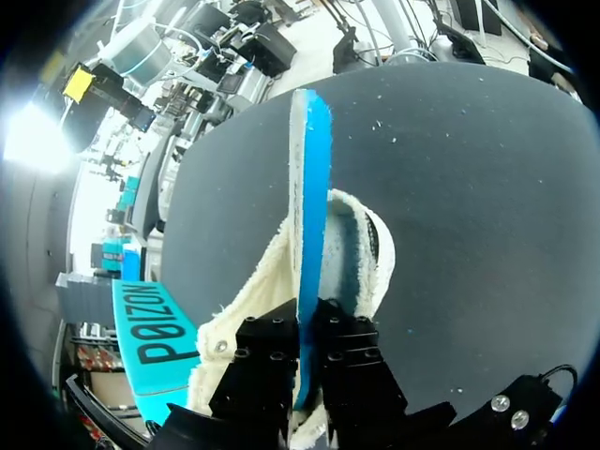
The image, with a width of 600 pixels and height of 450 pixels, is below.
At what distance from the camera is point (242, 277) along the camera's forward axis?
0.227m

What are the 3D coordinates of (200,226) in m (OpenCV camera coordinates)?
(-0.187, -0.008, 0.314)

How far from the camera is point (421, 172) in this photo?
0.432ft

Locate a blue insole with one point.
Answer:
[311, 179]

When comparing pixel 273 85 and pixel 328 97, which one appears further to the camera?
pixel 273 85

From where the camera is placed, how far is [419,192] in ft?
0.431

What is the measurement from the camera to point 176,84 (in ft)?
7.579

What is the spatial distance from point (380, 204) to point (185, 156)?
56.1 cm

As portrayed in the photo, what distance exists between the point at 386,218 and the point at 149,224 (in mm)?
1150

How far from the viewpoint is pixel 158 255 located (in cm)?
95.9

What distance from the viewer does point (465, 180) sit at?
110mm

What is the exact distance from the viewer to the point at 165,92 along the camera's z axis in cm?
224.3

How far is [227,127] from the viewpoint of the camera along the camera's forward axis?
333 millimetres

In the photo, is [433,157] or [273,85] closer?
[433,157]

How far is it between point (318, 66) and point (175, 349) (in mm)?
1957

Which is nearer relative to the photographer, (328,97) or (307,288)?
(307,288)

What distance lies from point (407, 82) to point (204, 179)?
14.23 inches

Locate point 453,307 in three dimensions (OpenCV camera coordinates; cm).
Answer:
(10.4, 5.4, 10.4)
